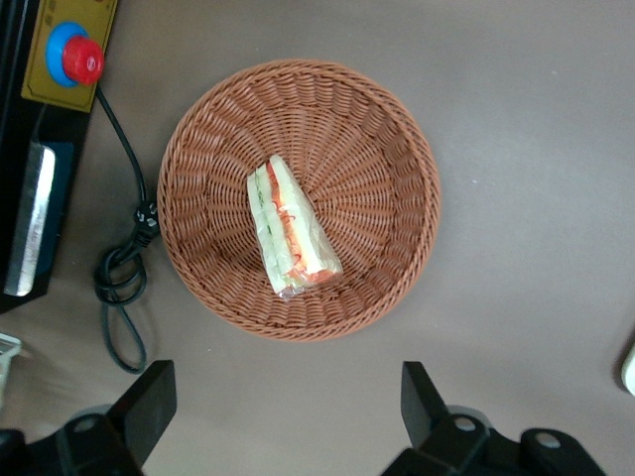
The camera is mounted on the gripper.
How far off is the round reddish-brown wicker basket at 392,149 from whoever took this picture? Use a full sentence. The round reddish-brown wicker basket at 392,149 has a depth from the camera of 411 mm.
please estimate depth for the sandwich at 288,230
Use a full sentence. The distance from the camera to the sandwich at 288,230 is 358 mm.
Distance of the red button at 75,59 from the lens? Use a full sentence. Relative to the camera, the red button at 75,59 sits at a depth of 349 mm.
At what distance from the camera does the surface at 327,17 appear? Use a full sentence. The surface at 327,17 lies at roughly 414 mm from the camera.
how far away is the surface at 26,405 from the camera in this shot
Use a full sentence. The camera is separated from the surface at 26,405 by 517 mm.
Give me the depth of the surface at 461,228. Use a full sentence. The surface at 461,228 appears at a camera distance of 453 mm.
